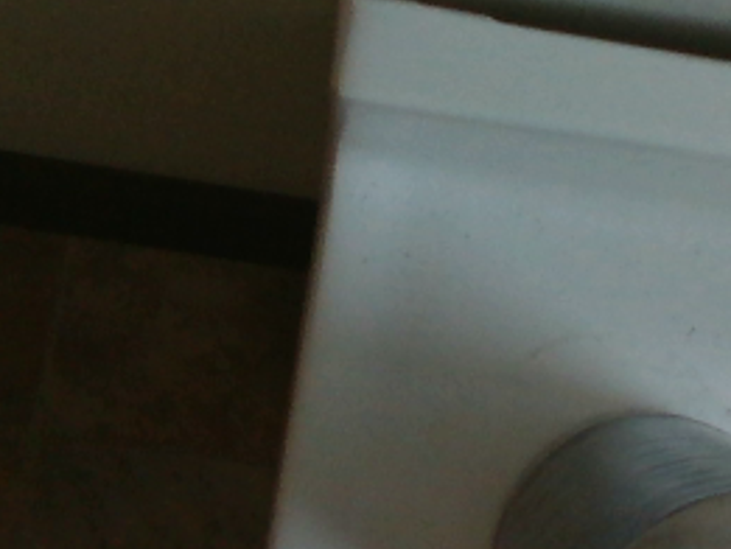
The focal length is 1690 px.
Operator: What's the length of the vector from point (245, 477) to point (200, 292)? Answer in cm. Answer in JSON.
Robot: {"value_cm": 13.4}
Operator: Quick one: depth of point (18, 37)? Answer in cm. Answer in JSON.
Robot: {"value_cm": 50.8}
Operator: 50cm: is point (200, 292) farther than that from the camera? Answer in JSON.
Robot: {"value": true}
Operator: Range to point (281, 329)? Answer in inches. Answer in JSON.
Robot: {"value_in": 48.1}
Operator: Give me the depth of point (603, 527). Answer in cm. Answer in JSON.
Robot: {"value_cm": 24.0}
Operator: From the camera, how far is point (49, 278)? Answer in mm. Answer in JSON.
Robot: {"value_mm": 1228}
